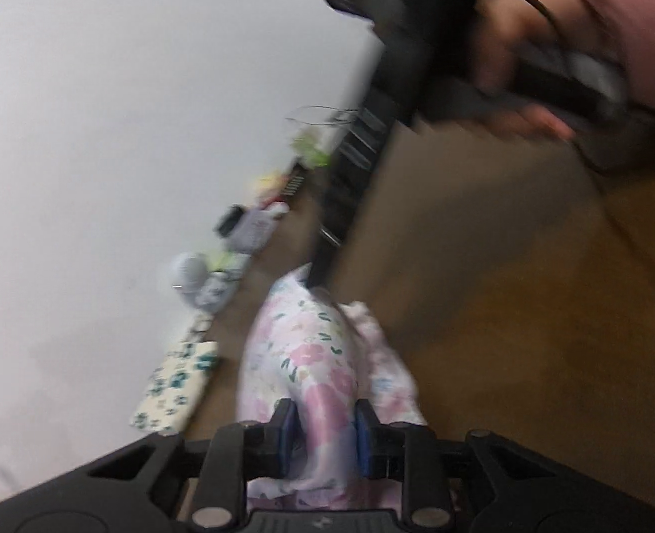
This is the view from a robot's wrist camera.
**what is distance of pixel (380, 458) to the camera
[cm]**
9.5 cm

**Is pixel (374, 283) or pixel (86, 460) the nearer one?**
Pixel (374, 283)

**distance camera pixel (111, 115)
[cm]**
71.8 cm

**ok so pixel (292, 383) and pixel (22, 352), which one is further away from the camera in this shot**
Pixel (22, 352)

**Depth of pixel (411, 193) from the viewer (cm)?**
38.4 cm

